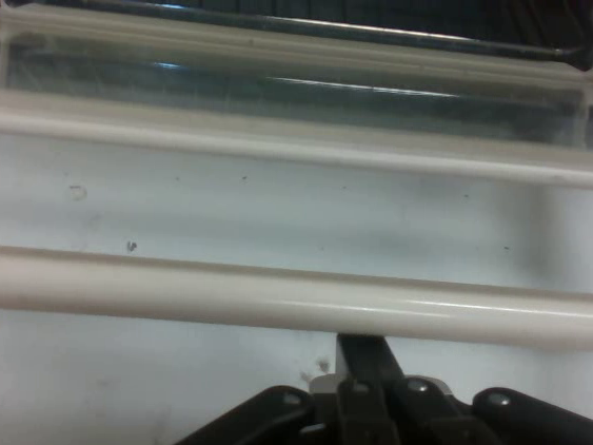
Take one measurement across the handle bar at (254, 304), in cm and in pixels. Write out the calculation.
Physical span ≈ 1.7 cm
Endpoints: (253, 326), (258, 268)
Span in pixels = sqrt((258 - 253)^2 + (326 - 268)^2) = 58 px
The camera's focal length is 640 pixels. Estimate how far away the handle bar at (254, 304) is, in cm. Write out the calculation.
Depth = focal length * physical span / span in pixels = 640 * 1.7 / 58 = 18.8 cm
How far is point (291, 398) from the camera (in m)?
0.133
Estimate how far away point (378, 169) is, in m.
0.177
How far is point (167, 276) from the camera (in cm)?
18.5
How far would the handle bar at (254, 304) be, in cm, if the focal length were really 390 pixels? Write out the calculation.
Depth = focal length * physical span / span in pixels = 390 * 1.7 / 58 = 11.4 cm
